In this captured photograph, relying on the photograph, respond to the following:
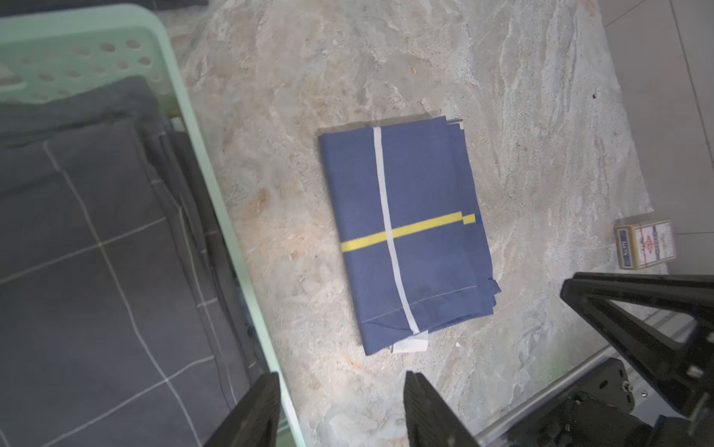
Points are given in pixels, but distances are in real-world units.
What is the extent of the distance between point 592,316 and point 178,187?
1.016ft

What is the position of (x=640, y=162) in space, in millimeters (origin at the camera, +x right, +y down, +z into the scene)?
(425, -85, 405)

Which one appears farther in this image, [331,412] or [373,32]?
[373,32]

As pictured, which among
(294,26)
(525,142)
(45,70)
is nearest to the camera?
(45,70)

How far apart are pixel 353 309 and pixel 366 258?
0.164 feet

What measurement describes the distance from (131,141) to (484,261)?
342 mm

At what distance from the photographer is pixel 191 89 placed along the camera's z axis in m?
0.23

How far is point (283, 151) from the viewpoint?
0.25 m

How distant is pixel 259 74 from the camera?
24.9 centimetres

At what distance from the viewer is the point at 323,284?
25.5cm

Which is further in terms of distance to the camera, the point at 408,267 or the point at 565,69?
the point at 565,69

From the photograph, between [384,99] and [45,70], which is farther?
[384,99]

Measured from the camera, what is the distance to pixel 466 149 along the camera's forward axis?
1.020 ft

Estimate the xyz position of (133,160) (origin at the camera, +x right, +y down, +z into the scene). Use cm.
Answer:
(-14.1, -3.7, 15.8)

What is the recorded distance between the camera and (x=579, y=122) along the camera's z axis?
0.37 metres

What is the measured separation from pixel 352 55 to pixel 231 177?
17.5 cm

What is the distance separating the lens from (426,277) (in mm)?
288

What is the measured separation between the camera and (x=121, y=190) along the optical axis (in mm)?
153

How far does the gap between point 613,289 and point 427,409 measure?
7.85 inches

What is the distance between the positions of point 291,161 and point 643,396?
0.55 metres

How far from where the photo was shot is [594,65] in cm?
38.8

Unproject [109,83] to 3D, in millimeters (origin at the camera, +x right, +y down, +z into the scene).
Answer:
(-175, -92, 177)

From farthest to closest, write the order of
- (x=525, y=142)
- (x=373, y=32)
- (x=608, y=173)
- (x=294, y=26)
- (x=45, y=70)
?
(x=608, y=173)
(x=525, y=142)
(x=373, y=32)
(x=294, y=26)
(x=45, y=70)
